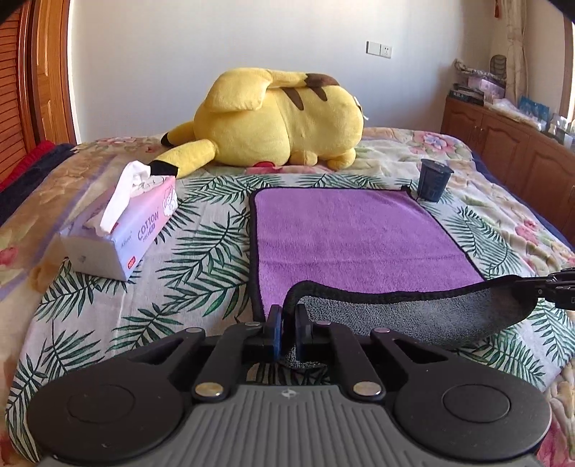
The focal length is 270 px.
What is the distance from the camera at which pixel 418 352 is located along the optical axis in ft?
0.25

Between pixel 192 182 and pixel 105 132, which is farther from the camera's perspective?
pixel 105 132

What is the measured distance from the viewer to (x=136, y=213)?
251mm

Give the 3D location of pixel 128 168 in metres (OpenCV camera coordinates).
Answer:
(-0.185, -0.092, 0.255)

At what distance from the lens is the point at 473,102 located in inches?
48.00

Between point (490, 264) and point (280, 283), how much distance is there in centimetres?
30.4

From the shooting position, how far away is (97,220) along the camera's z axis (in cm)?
21.0

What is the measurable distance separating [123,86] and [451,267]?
1752mm

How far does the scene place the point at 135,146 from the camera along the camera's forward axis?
63.4cm

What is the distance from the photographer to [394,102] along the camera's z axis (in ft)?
4.75

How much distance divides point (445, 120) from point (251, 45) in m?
1.38

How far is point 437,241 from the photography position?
333 mm

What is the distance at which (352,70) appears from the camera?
1304 mm

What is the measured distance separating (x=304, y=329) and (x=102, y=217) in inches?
8.42

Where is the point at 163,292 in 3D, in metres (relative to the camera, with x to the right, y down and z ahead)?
(-0.123, 0.042, 0.236)

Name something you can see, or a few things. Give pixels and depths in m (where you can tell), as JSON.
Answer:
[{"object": "dark blue cup", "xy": [433, 181], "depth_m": 0.424}, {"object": "purple towel", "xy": [359, 237], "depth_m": 0.325}, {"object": "yellow plush toy", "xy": [280, 122], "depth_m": 0.515}, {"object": "wooden cabinet", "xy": [510, 144]}, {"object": "tissue pack", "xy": [122, 223], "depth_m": 0.231}]

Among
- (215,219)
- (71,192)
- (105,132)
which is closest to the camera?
(215,219)

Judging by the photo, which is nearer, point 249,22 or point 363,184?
point 363,184
